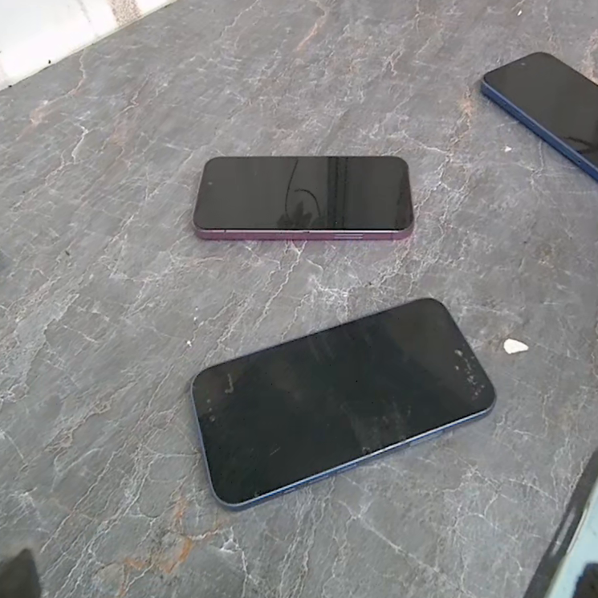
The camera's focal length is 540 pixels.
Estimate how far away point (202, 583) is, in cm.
23.2
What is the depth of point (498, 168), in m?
0.384
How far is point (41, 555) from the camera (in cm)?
24.3
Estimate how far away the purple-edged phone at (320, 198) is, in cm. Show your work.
Physical size ~ 14.5 cm
Edges: (197, 198), (411, 198)
Size in pixels = 411 - 197 = 214 px
Depth = focal length * physical size / size in pixels = 540 * 14.5 / 214 = 36.6 cm
